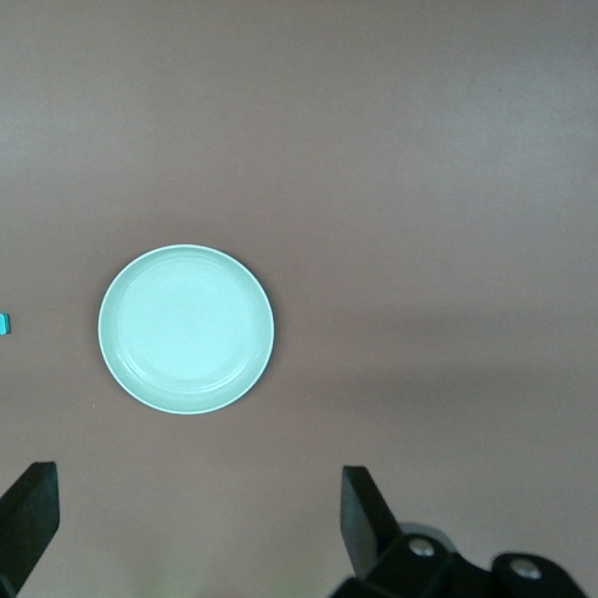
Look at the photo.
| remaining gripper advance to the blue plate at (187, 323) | 405 mm |
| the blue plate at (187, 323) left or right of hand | Left |
